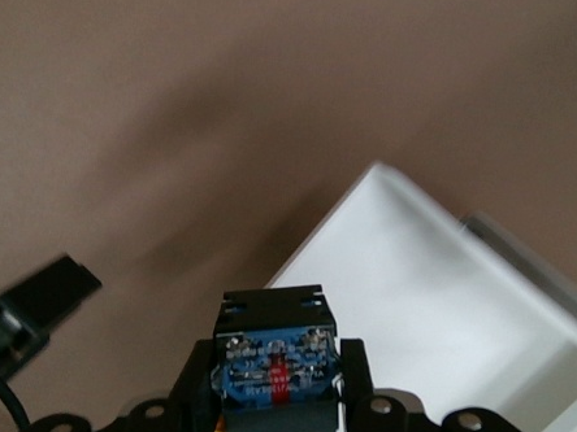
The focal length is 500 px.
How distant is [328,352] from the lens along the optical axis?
0.143 meters

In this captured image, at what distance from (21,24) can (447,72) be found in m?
0.342

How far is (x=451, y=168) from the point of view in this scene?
1.405ft

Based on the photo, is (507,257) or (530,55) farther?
(530,55)

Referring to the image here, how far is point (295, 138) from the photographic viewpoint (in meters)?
0.421

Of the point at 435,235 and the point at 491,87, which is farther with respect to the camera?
the point at 491,87

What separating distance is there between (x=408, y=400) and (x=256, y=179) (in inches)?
12.58

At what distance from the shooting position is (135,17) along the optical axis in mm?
390

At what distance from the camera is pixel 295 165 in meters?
0.429

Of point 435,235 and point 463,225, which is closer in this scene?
point 435,235

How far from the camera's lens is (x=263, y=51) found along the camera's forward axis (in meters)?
0.397

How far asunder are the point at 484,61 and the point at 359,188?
204 mm

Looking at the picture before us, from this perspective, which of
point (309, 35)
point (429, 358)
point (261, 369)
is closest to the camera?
point (261, 369)

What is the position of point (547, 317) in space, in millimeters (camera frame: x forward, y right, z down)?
(304, 159, 62)

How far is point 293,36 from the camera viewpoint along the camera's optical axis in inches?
15.49

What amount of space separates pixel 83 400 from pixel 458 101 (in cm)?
45.0

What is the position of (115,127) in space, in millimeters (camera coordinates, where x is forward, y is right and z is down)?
(420, -144, -74)

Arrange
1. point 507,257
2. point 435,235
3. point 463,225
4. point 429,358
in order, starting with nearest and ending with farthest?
point 435,235
point 429,358
point 507,257
point 463,225

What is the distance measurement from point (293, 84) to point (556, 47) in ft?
0.721

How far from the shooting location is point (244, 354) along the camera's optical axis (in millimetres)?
141

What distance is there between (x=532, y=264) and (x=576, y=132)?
0.516 feet

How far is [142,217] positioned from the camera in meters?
0.446

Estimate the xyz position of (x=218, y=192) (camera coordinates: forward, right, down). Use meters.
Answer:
(0.438, -0.060, -0.021)
